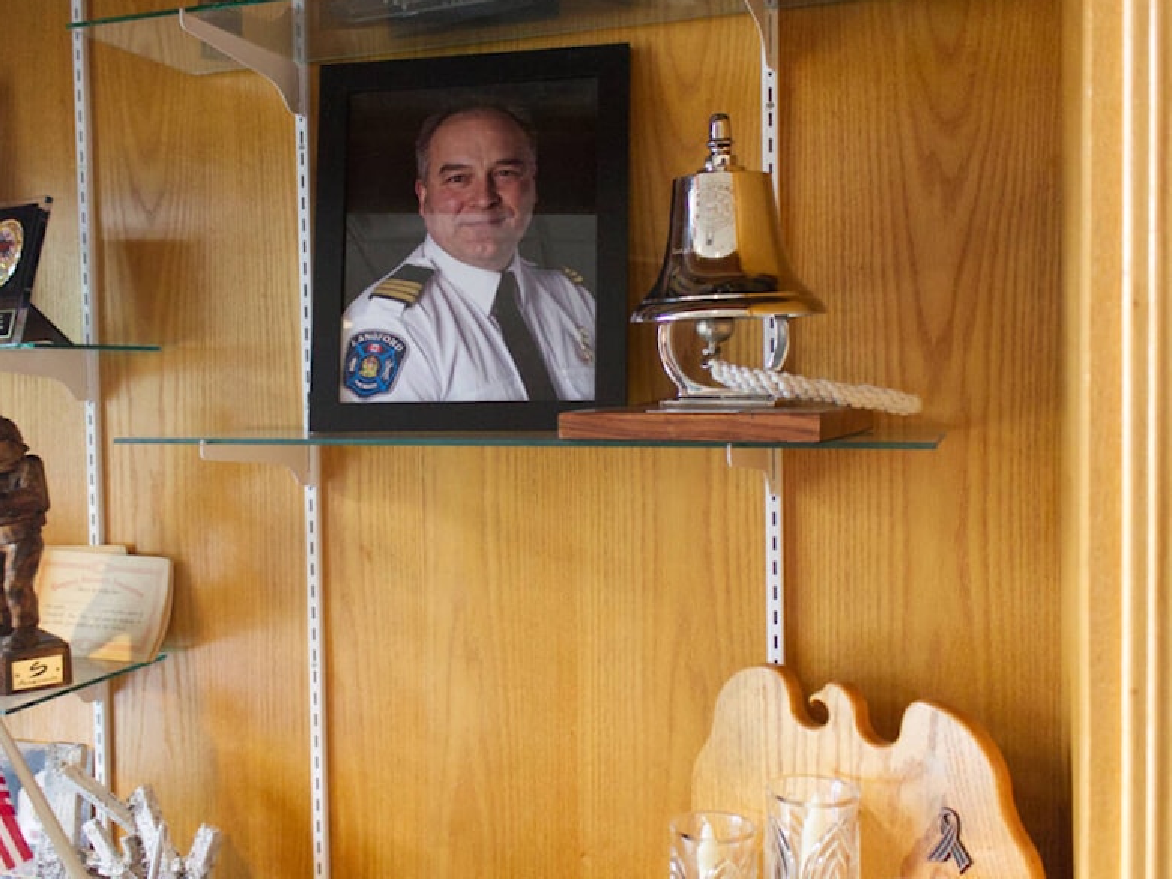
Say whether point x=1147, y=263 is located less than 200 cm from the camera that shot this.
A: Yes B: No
A
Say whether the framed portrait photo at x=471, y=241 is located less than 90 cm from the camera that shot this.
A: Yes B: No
B
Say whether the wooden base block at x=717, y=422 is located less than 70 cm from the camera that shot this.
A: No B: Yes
A
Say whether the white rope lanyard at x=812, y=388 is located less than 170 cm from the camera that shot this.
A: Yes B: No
A
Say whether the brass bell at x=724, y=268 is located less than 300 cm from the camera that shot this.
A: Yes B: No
A
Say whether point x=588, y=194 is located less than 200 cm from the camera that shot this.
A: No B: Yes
B
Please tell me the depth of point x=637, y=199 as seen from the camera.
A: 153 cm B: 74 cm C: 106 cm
A
